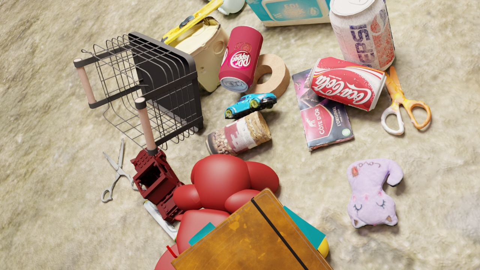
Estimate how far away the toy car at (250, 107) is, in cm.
61.9
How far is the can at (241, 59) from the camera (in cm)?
63.7
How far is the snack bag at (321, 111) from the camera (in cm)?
58.5
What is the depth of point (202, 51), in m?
0.65
